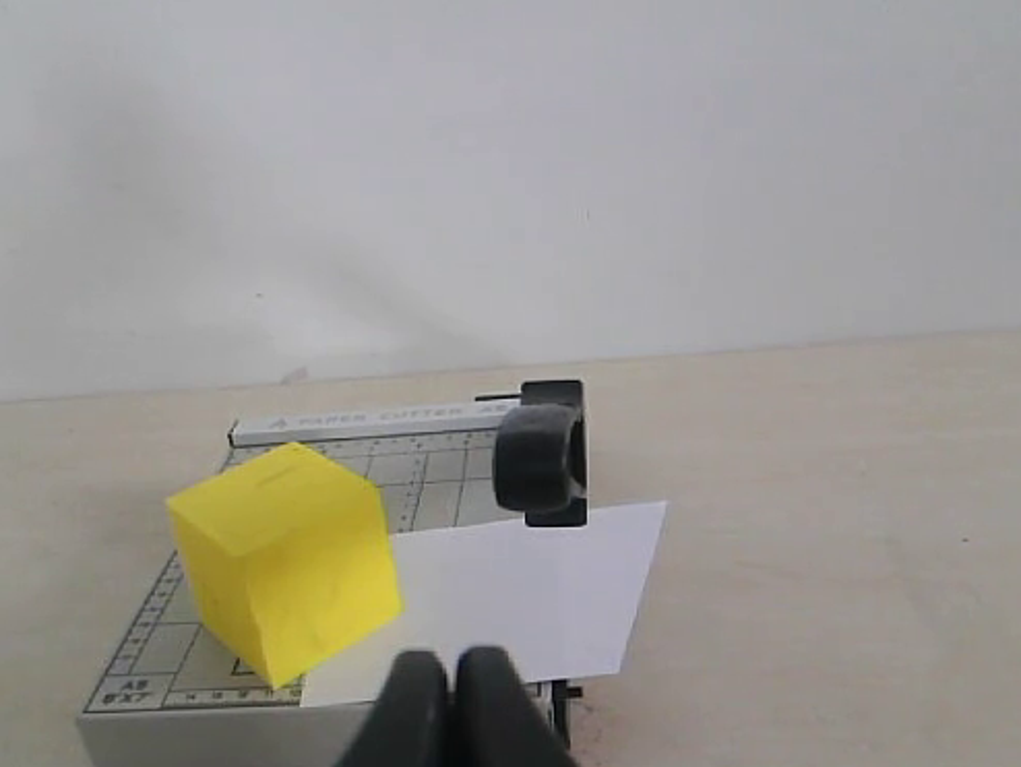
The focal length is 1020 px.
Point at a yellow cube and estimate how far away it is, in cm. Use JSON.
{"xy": [282, 538], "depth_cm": 36.1}
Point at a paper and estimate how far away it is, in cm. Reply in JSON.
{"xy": [552, 596], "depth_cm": 40.7}
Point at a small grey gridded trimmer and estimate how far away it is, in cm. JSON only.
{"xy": [176, 708], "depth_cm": 38.2}
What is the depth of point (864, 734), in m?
0.377
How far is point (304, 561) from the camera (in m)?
0.369
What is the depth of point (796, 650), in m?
0.420
